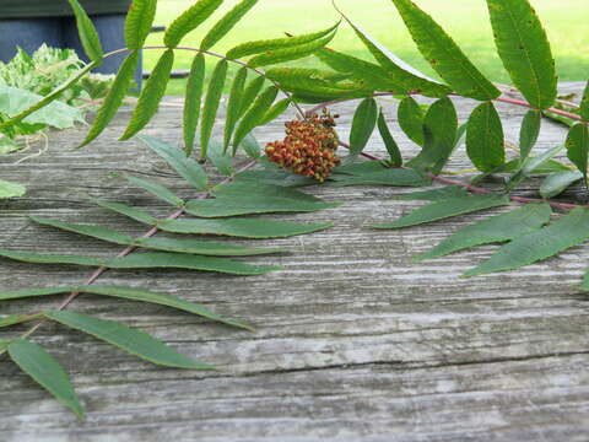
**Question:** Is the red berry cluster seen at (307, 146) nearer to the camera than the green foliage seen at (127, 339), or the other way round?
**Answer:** green foliage

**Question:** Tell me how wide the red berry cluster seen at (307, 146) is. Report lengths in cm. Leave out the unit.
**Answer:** 4.4

